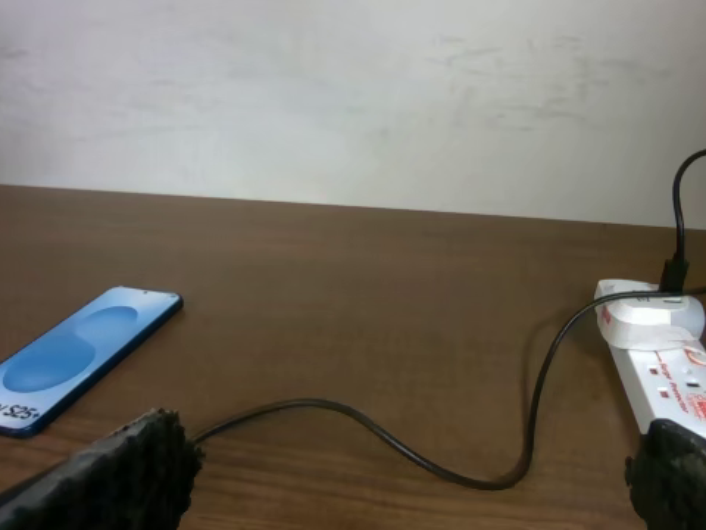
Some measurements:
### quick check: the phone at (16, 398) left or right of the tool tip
left

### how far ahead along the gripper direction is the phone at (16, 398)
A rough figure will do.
about 17 centimetres

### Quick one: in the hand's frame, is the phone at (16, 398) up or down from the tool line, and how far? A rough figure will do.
14 centimetres down

